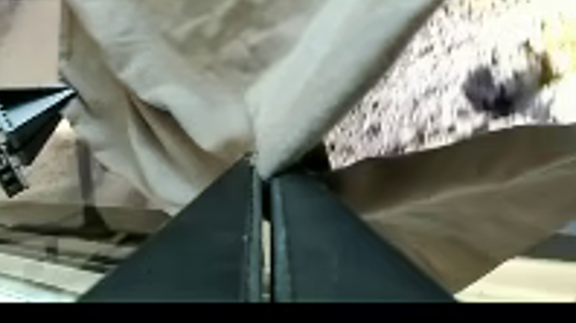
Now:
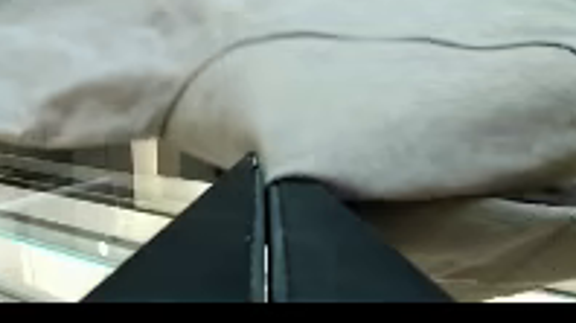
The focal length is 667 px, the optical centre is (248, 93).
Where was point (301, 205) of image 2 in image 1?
on the gripper
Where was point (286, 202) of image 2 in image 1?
on the gripper
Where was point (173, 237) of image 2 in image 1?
on the gripper
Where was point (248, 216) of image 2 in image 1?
on the gripper
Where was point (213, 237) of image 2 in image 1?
on the gripper
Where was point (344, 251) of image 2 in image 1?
on the gripper
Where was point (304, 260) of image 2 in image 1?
on the gripper
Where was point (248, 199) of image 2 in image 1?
on the gripper
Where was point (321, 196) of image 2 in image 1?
on the gripper
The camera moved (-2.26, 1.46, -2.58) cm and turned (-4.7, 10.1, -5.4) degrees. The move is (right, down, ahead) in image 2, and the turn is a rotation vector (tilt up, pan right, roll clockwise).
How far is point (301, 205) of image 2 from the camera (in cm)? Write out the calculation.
Same point in image 1: it moves with the camera, so can't triangulate
Depth by eye ≈ 13.2 cm
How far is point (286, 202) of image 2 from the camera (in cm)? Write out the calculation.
Same point in image 1: it moves with the camera, so can't triangulate
Depth by eye ≈ 13.5 cm
